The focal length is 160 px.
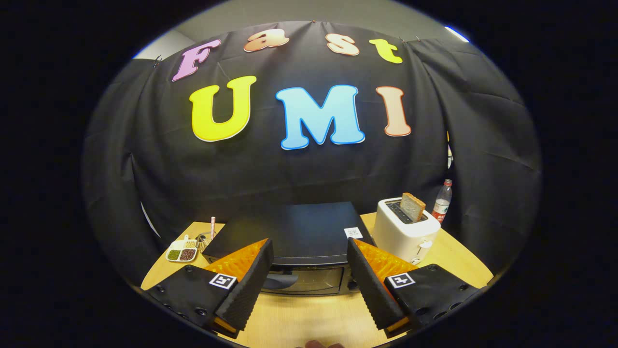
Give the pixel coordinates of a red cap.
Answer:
(447, 183)

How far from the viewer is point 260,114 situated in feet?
1.786

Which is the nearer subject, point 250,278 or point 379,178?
point 250,278

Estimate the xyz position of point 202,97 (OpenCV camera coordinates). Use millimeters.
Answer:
(-499, -403, 466)

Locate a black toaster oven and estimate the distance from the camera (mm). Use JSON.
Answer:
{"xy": [299, 232], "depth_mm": 285}

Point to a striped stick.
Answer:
(212,226)

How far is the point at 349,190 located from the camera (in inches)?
26.39

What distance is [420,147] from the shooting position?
0.667 m

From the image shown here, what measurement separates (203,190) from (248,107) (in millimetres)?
448

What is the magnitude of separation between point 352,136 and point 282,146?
29.5 centimetres

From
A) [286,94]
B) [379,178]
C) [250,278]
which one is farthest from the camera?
[379,178]

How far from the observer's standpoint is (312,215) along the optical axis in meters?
0.350

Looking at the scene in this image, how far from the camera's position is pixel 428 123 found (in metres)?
0.615

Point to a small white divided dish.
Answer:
[182,252]

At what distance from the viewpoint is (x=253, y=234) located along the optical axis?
282 mm

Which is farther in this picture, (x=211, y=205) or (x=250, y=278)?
(x=211, y=205)

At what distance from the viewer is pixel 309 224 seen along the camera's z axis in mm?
315

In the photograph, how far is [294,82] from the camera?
0.538 meters

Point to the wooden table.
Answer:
[319, 319]

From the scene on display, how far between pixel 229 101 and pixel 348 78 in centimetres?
54.1

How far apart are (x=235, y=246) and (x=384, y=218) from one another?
15.14 inches

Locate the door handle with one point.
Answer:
[282,281]

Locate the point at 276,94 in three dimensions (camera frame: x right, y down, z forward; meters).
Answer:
(-0.148, -0.380, 0.537)
